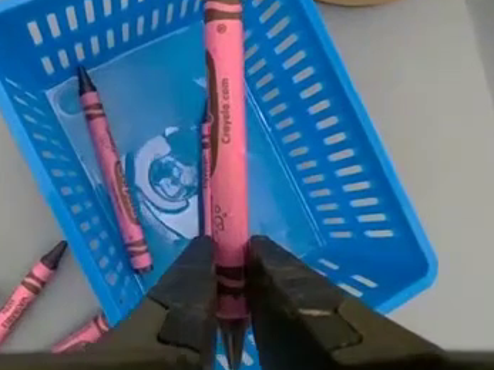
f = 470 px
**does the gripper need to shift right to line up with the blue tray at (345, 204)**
yes

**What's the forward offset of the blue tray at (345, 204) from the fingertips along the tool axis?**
0.084 meters

